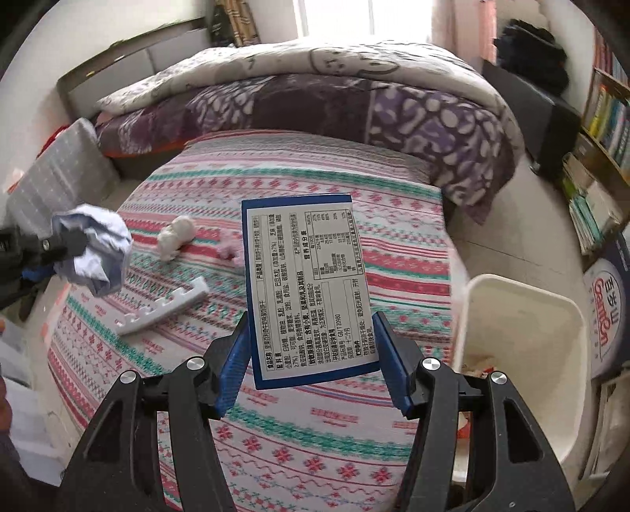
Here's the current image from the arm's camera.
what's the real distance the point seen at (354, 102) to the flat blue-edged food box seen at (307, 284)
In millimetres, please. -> 431 millimetres.
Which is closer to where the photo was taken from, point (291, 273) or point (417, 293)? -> Point (291, 273).
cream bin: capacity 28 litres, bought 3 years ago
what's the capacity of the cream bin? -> the cream bin's capacity is 28 litres.
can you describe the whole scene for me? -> it's a bedroom with a made bed at the back and a surface in front of it covered by a red, green and white patterned cloth. a black and blue gripper holds a flat printed package, with some crumpled bits and a white notched strip lying on the cloth. a cream bin stands to the right, near shelves of books.
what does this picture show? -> a gripper is holding a flat package with printed text over a striped, patterned cloth in a bedroom.
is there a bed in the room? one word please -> yes
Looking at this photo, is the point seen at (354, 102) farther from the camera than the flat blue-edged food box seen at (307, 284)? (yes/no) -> Yes.
